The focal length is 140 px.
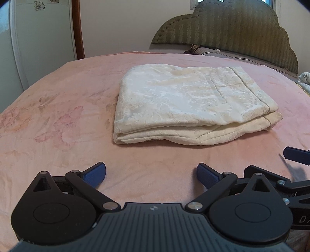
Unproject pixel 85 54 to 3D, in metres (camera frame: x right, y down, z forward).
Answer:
(-0.774, -0.878, 1.329)

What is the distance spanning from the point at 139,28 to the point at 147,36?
0.120 m

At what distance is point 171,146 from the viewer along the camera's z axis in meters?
0.182

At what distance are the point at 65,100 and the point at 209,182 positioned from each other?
1.071 ft

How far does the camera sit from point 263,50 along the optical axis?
117.1 cm

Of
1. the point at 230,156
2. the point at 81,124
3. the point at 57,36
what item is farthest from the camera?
the point at 57,36

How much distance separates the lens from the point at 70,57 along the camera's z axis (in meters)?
1.117

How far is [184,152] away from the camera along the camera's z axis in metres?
0.174

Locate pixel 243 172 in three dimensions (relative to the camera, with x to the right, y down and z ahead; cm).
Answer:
(10.5, 4.7, 14.8)

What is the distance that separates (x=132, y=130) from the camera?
0.171 meters

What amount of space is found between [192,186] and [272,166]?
0.125 meters

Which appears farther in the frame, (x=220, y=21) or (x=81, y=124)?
(x=220, y=21)

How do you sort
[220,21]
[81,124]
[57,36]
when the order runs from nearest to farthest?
1. [81,124]
2. [57,36]
3. [220,21]

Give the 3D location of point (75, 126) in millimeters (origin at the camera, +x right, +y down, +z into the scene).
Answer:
(-131, -10, 216)

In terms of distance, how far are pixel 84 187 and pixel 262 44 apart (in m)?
1.985

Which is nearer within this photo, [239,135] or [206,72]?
[239,135]

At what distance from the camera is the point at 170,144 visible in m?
0.184

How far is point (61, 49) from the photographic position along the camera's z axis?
921 millimetres

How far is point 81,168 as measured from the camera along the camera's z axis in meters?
0.156

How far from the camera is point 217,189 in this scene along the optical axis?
0.251ft

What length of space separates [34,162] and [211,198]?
0.227m

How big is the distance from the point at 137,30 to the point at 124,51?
0.871ft
